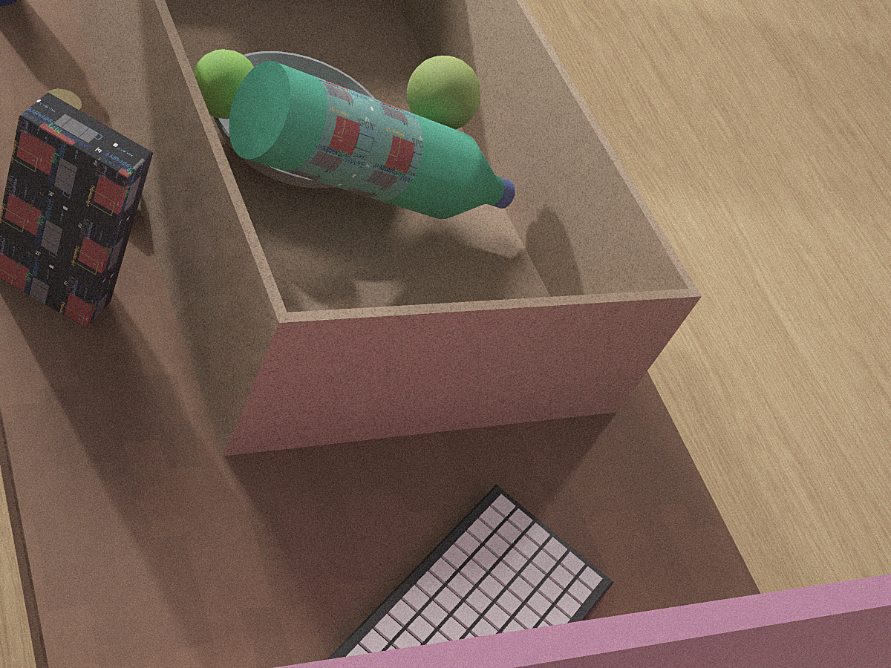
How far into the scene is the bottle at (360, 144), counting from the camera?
About 4.1 feet.

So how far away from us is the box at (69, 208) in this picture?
About 3.6 feet.

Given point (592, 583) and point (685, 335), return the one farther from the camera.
Point (685, 335).

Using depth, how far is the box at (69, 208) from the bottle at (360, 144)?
About 0.9 feet.

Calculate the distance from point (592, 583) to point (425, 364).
About 0.8 feet.

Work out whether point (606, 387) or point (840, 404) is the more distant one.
Point (840, 404).

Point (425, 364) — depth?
About 3.8 feet.

